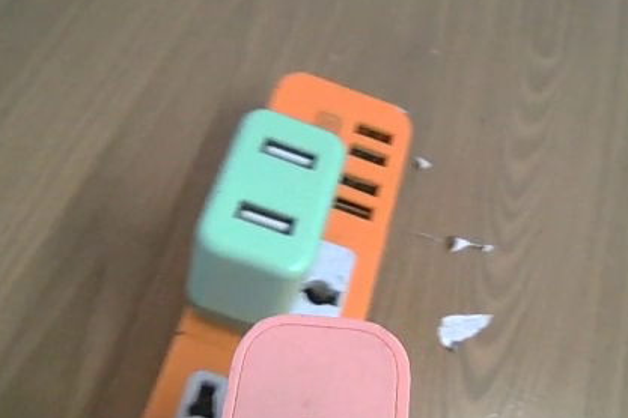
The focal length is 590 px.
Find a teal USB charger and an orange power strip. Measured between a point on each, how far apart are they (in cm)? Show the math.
Teal USB charger: pixel (265, 212), depth ≈ 12.8 cm
Orange power strip: pixel (372, 127), depth ≈ 20.1 cm
Gap in the image plane ≈ 5.0 cm
Depth gap = 20.1 - 12.8 = 7.3 cm
Total distance = √(gap in the image plane² + depth gap²) = √(5.0² + 7.3²) = 8.8 cm
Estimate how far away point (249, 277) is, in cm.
12.9
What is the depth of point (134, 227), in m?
0.201
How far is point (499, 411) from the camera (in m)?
0.204
